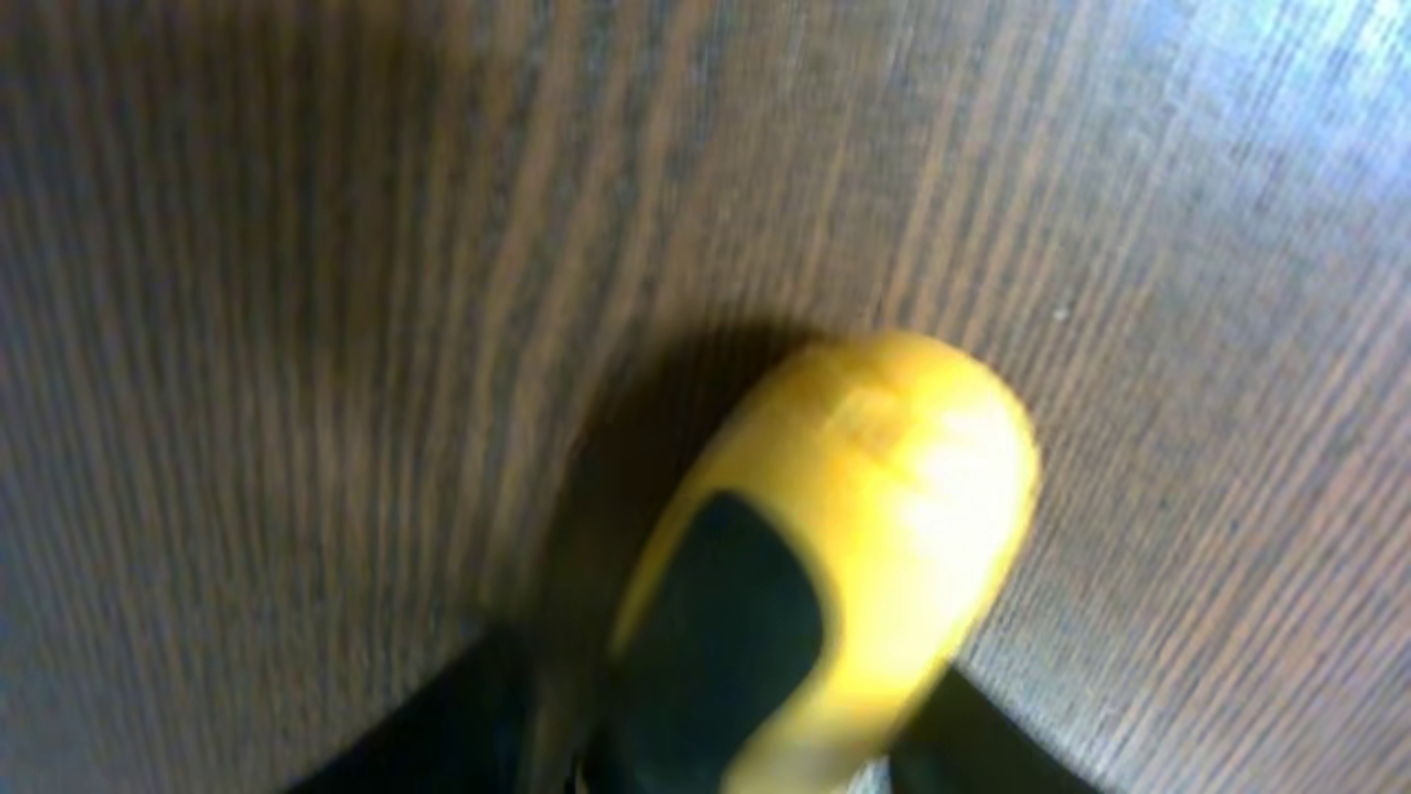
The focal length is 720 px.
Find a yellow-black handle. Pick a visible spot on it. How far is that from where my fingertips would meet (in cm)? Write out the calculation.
Where the fingertips would meet: at (697, 657), depth ≈ 9.5 cm
Yellow-black handle: at (834, 541), depth ≈ 6.4 cm
Ahead = object depth - fingertip depth = 6.4 - 9.5 = -3.1 cm
Right of the fingertips ≈ 1.2 cm
Down from the fingertips ≈ -2.2 cm
Straight-line distance = √(ahead² + right² + down²) = √((-3.1)² + 1.2² + (-2.2)²) = 4.0 cm
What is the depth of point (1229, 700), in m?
0.097
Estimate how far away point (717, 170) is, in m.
0.072
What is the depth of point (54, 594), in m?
0.099
